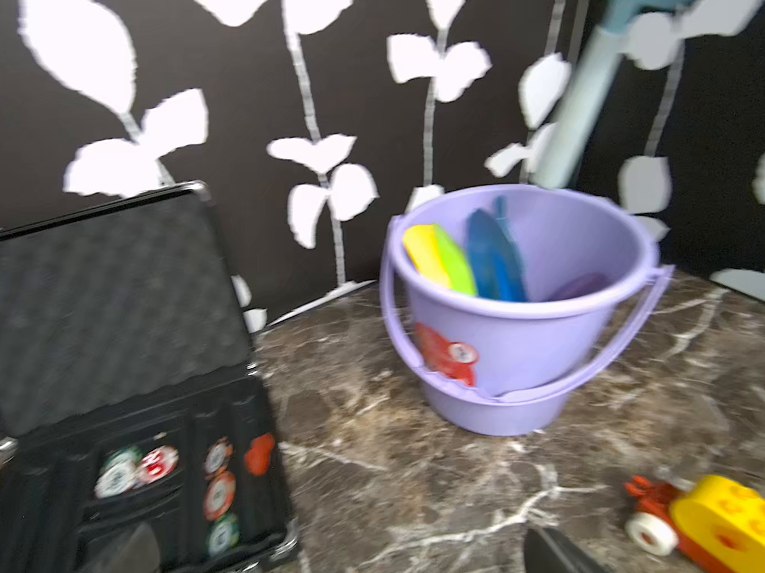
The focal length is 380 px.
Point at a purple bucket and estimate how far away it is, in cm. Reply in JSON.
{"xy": [503, 366], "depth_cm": 31.5}
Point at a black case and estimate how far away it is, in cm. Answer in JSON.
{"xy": [80, 314], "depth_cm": 40.5}
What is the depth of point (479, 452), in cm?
38.6
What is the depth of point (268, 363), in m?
0.528
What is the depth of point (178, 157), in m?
0.452
